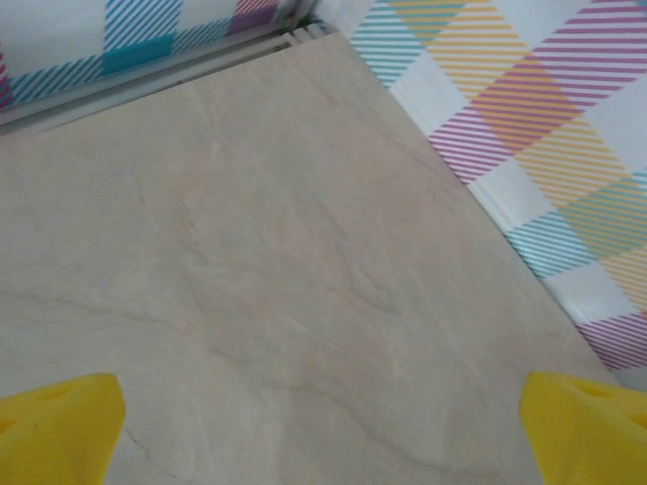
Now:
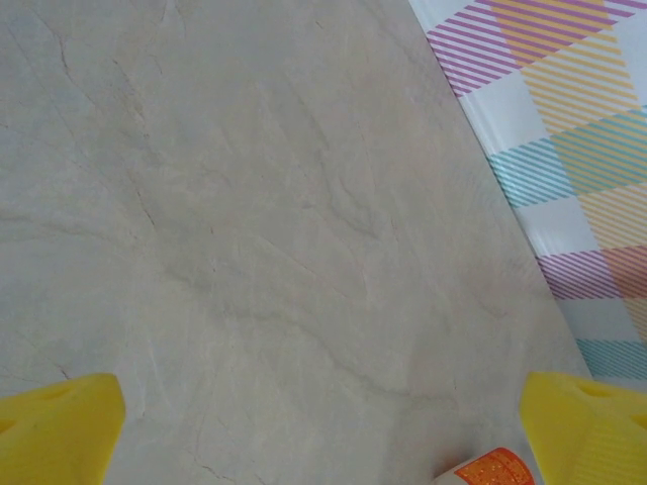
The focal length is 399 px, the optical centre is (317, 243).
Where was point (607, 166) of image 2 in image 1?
[617, 230]
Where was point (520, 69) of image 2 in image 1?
[513, 156]
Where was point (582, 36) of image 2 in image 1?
[559, 124]
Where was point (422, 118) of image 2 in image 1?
[432, 206]
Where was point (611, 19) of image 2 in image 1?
[579, 109]
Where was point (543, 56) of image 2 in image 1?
[530, 143]
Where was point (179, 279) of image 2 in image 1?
[223, 356]
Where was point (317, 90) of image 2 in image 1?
[334, 194]
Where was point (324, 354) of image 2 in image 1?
[355, 424]
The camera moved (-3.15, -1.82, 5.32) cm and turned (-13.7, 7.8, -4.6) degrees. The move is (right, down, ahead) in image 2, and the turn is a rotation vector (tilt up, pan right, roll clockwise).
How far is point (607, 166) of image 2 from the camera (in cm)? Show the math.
Match in image 1: (617, 230)
Lens distortion: small
Without the rotation = (617, 230) rotated by (13.7, -7.8, 4.6) degrees = (550, 158)
Parallax in x = 550 - 607 = -57 px
Pixels from centre = 550 - 317 = 233 px
Depth = (focal length · move right - pixels from centre · move ahead) / parallax = (399 · (-3.15) - 233 · 5.32) / (-57) = (-1256.85 - 1239.56) / (-57) = -2496.41 / (-57) = 43.8 cm
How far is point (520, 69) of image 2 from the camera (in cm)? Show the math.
Match in image 1: (513, 156)
Lens distortion: small
Without the rotation = (513, 156) rotated by (13.7, -7.8, 4.6) degrees = (472, 72)
Parallax in x = 472 - 520 = -48 px
Pixels from centre = 472 - 317 = 155 px
Depth = (focal length · move right - pixels from centre · move ahead) / parallax = (399 · (-3.15) - 155 · 5.32) / (-48) = (-1256.85 - 824.6) / (-48) = -2081.45 / (-48) = 43.4 cm
